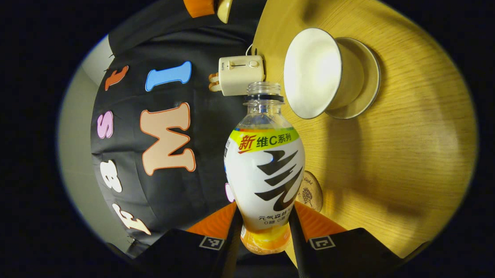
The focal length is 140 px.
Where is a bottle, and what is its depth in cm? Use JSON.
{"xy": [263, 155], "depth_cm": 7.9}
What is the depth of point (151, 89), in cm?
60.2
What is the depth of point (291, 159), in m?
0.083
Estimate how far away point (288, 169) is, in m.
0.082
